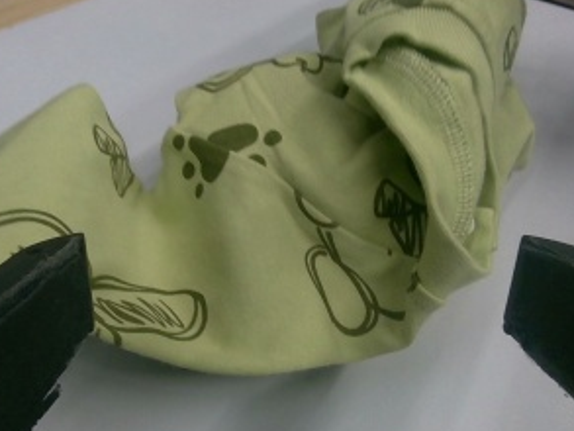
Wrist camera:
### If I'm looking through this camera, how far away is the cloth located at (277, 183)? (Unit: millimetres)
156 mm from the camera.

### From the camera's point of view, is the point at (0, 275) or the point at (420, 155) farther away?
The point at (420, 155) is farther.

### Of the two, the point at (112, 243) and the point at (93, 28), which one is farther back?
The point at (93, 28) is more distant.

### Distance of the point at (355, 12) relative to the cloth located at (277, 183)? (Unit: millimetres)
My estimate is 71 mm.

